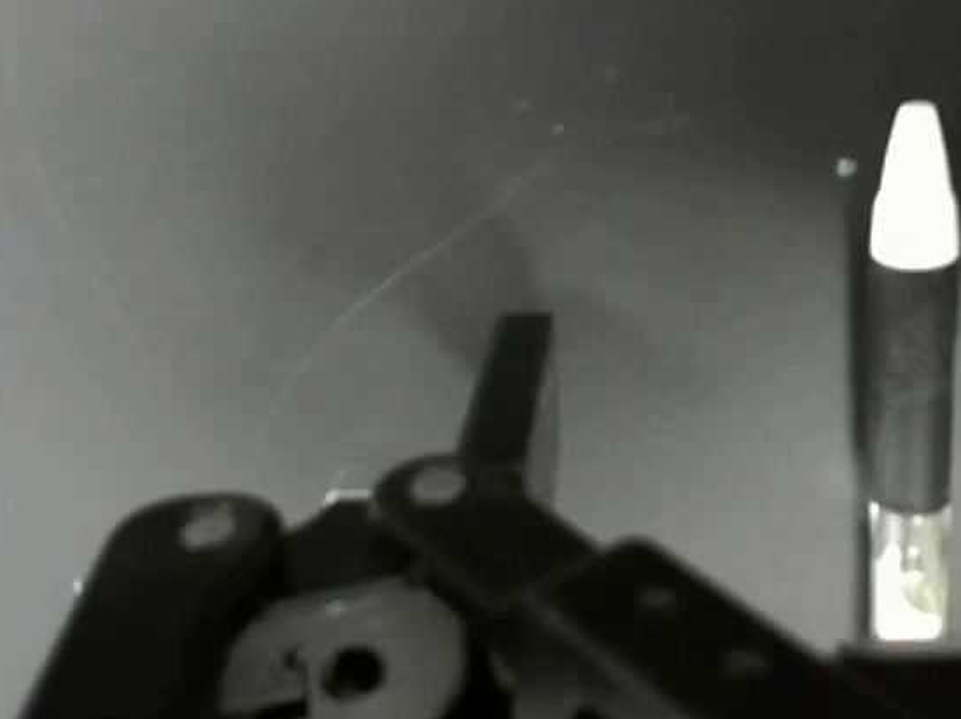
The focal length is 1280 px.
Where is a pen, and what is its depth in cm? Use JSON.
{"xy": [907, 312], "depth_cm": 16.1}
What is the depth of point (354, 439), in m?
0.17
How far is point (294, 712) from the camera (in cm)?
11.2
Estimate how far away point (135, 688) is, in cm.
8.9
